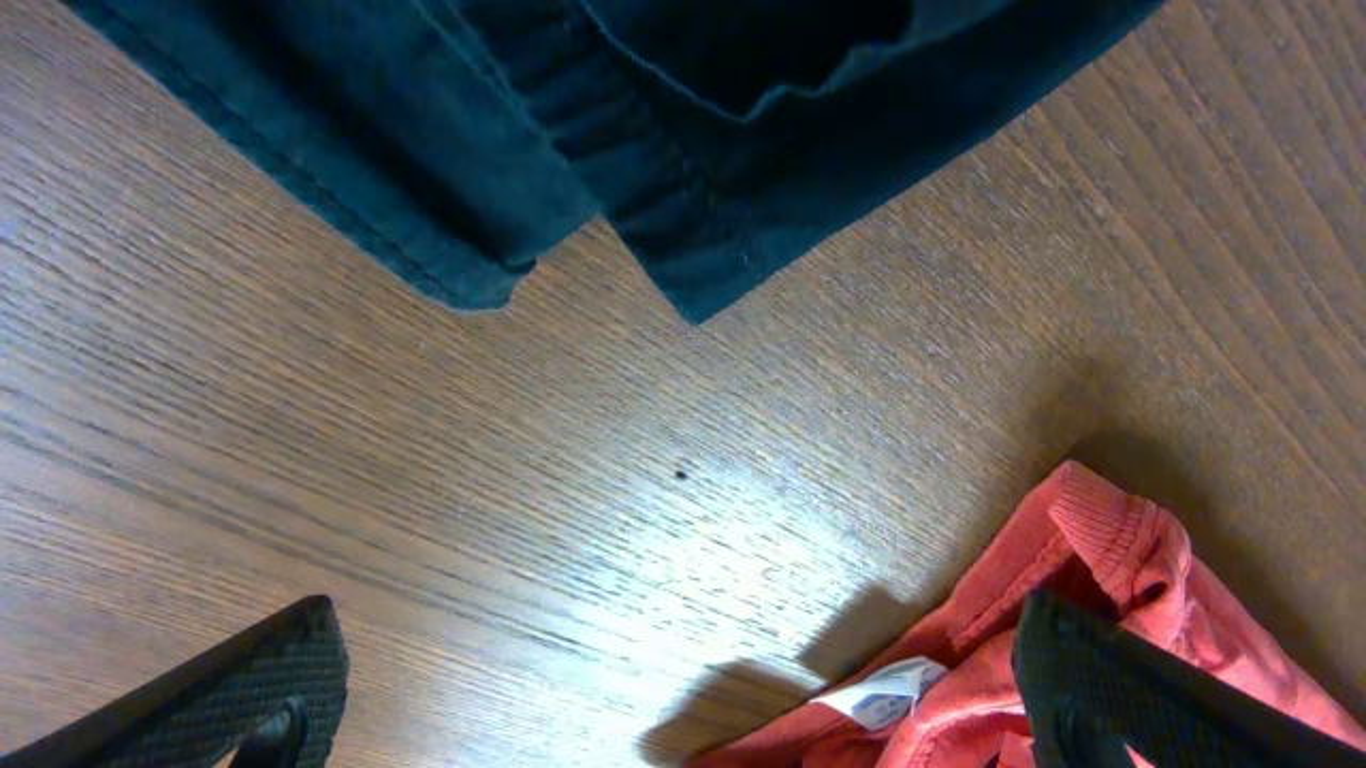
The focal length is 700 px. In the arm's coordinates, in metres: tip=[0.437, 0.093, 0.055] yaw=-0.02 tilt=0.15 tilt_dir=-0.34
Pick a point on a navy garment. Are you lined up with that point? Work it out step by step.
Navy garment: pixel (466, 124)
Going straight down, the gripper lands at: (638, 399)
Error right in the image ≈ -0.024 m
Error up in the image ≈ 0.062 m
Image right, in the arm's axes = (cos(yaw), sin(yaw)) = (cos(-0.02), sin(-0.02)) = (1.000, -0.020)
Image up, in the arm's axes = (-sin(yaw), cos(yaw)) = (0.020, 1.000)
Move = error right × image right + error up × image up = -0.024 × (1.000, -0.020) + 0.062 × (0.020, 1.000) = (-0.023, 0.062) m
Target = tip + move = (0.437, 0.093) + (-0.023, 0.062) = (0.414, 0.155) m
Length of the move = √((-0.023)² + 0.062²) = 0.066 m
Lined up (within 0.02 m)? 0.066 ≥ 0.02, so no
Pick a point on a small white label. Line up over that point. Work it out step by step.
Small white label: pixel (876, 702)
Going straight down, the gripper lands at: (638, 399)
Error right in the image ≈ 0.067 m
Error up in the image ≈ -0.105 m
Image right, in the arm's axes = (cos(yaw), sin(yaw)) = (cos(-0.02), sin(-0.02)) = (1.000, -0.020)
Image up, in the arm's axes = (-sin(yaw), cos(yaw)) = (0.020, 1.000)
Move = error right × image right + error up × image up = 0.067 × (1.000, -0.020) + (-0.105) × (0.020, 1.000) = (0.065, -0.106) m
Target = tip + move = (0.437, 0.093) + (0.065, -0.106) = (0.502, -0.013) m
Length of the move = √(0.065² + (-0.106)²) = 0.124 m
Lined up before moving (within 0.02 m)? 0.124 ≥ 0.02, so no
